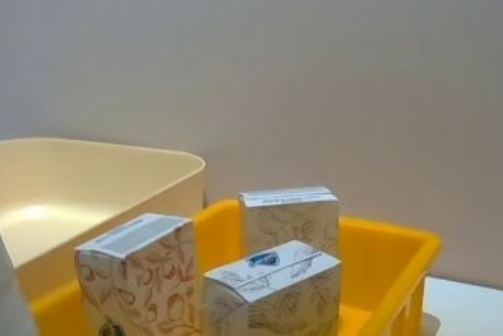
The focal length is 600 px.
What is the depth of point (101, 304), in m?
0.315
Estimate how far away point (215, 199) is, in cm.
59.4
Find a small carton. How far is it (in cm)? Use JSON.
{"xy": [269, 303], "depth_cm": 26.8}
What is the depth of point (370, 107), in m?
0.495
